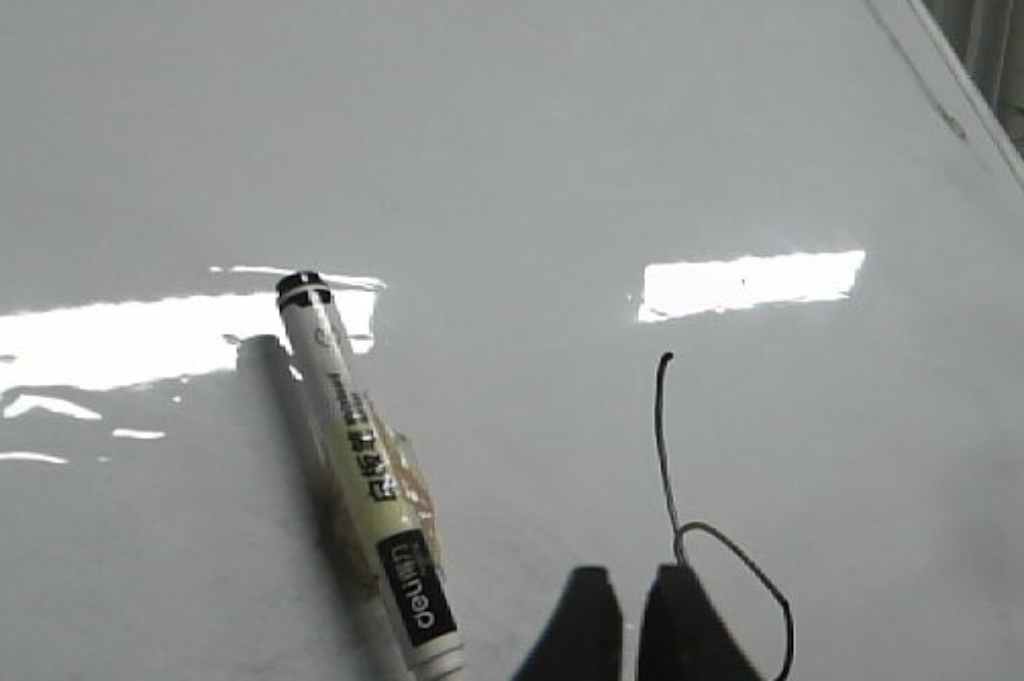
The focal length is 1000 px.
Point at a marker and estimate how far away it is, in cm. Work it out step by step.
Pixel: (351, 433)
Edge pixels: (349, 517), (404, 495)
Apparent size = √((404 - 349)² + (517 - 495)²) = 59 px
True size ≈ 1.5 cm
Distance from the camera = focal length · true size / apparent size = 1000 · 1.5 / 59 = 25.4 cm
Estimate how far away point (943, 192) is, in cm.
59.8
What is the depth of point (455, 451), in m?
0.318
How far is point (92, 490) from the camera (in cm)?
25.2
